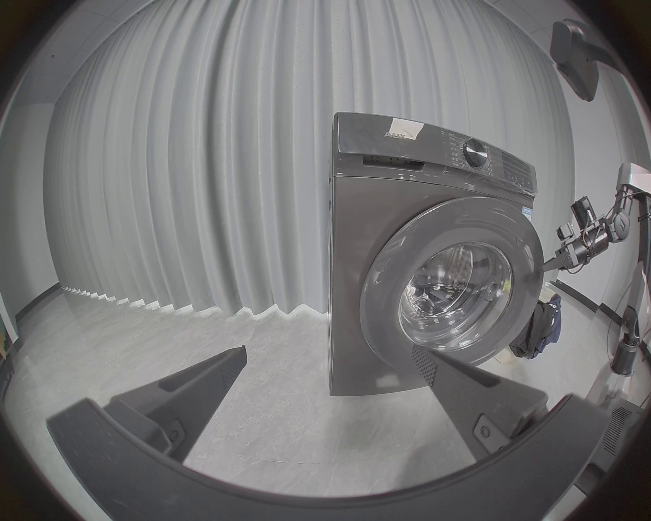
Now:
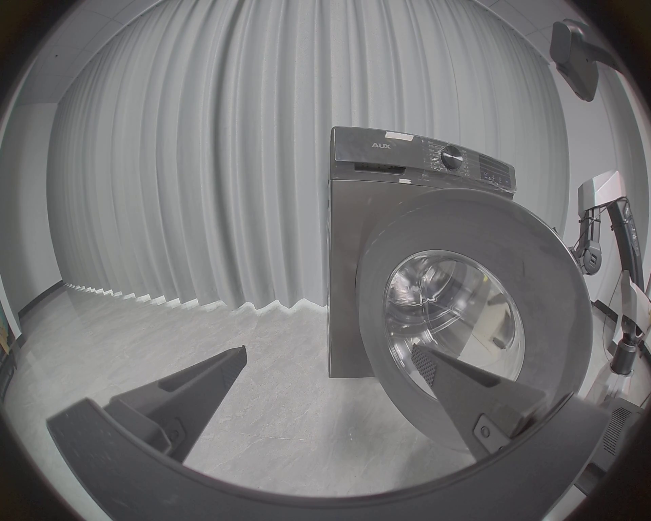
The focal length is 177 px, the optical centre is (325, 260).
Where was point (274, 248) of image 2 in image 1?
[270, 253]
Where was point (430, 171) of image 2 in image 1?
[452, 168]
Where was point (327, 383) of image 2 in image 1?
[328, 401]
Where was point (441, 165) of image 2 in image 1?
[464, 162]
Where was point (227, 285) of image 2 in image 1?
[222, 291]
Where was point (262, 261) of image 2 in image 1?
[258, 266]
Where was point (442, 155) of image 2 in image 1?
[465, 149]
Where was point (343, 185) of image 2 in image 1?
[347, 183]
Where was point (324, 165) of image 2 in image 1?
[324, 163]
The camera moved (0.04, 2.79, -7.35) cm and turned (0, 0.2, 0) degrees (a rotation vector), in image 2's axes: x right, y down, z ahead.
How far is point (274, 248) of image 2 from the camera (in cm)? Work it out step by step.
Match in image 1: (270, 253)
Lens distortion: small
Without the rotation = (270, 253) rotated by (0, -0.2, 0) degrees = (269, 253)
Parallax in x = 269 − 274 = -5 px, too small to triangulate
Depth by eye ≈ 97.7 cm
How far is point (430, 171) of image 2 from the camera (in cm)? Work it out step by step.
Match in image 1: (452, 168)
Lens distortion: too large to triangulate
Depth by eye ≈ 35.5 cm
